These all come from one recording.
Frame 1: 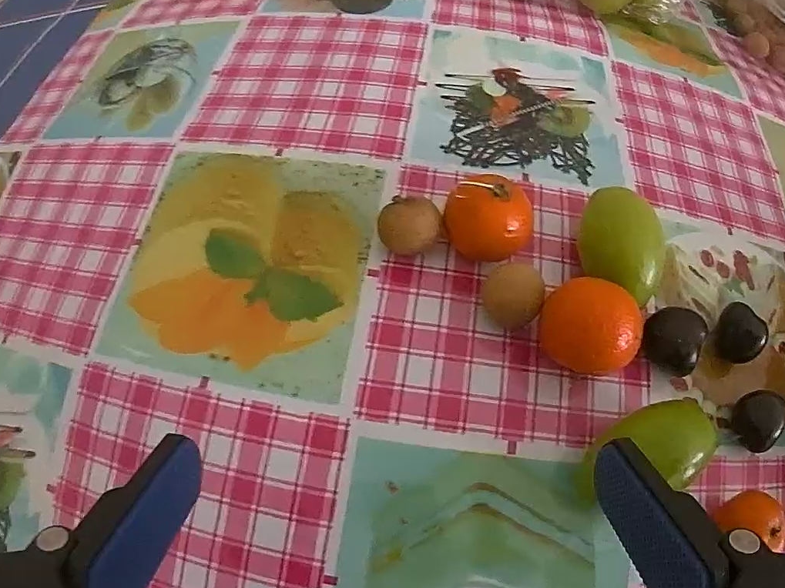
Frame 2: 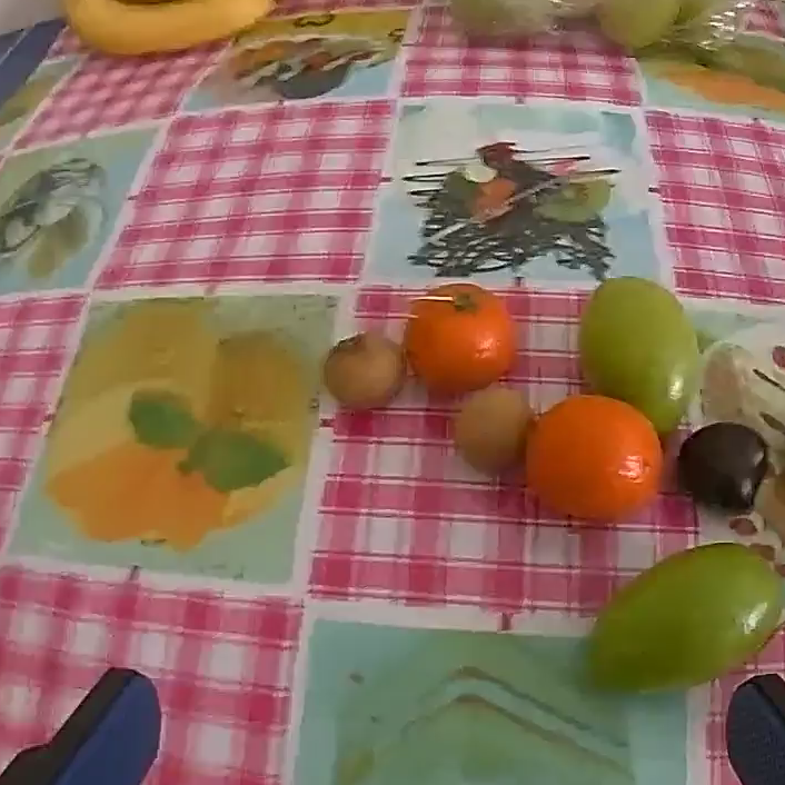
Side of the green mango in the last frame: right.
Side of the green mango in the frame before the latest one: right.
